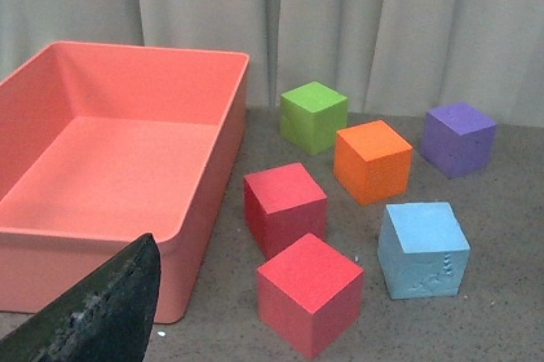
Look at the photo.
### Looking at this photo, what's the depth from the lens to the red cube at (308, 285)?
38 cm

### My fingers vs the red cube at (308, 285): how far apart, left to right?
Left: 2 cm

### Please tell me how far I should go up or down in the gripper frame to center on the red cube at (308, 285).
Down: 20 cm

